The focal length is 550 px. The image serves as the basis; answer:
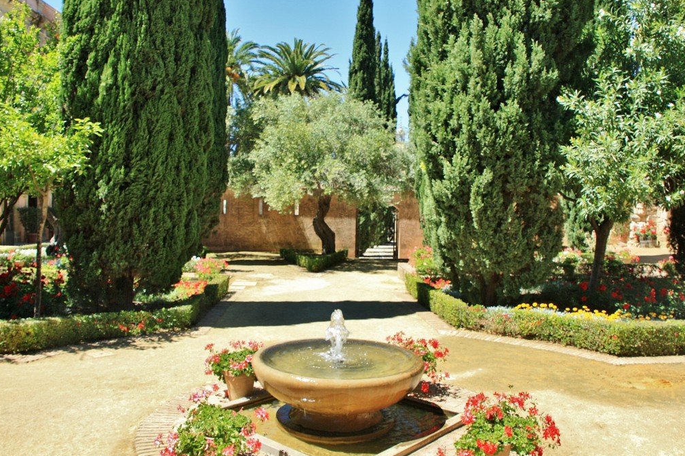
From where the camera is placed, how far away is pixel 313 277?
56.4 feet

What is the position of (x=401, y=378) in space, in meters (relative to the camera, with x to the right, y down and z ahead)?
(0.50, 1.25, 4.55)

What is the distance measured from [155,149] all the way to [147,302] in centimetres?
330

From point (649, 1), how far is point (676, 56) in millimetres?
1072

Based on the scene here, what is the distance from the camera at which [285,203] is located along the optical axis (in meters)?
18.6

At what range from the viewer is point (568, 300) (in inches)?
428

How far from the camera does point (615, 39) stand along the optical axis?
10.2m

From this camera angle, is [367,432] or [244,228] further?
[244,228]

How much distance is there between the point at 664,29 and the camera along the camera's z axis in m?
9.19

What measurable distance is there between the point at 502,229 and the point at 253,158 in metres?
12.2

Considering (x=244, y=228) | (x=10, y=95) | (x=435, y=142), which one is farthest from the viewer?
(x=244, y=228)

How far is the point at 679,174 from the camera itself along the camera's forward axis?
9.29 m

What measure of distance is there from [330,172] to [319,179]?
639 mm

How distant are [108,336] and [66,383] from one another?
2226 mm

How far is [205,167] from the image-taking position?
10649 millimetres

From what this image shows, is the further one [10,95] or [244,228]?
[244,228]

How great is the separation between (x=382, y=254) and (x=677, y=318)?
18531 mm

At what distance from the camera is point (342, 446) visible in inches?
187

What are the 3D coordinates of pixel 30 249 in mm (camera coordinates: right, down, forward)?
(-10444, 716, 18281)

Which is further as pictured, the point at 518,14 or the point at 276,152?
the point at 276,152

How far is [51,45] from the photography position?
9494 mm

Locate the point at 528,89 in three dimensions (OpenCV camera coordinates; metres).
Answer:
(3.27, -2.44, 9.58)

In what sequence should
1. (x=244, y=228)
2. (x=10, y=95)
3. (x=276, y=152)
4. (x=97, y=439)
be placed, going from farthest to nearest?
(x=244, y=228) → (x=276, y=152) → (x=10, y=95) → (x=97, y=439)
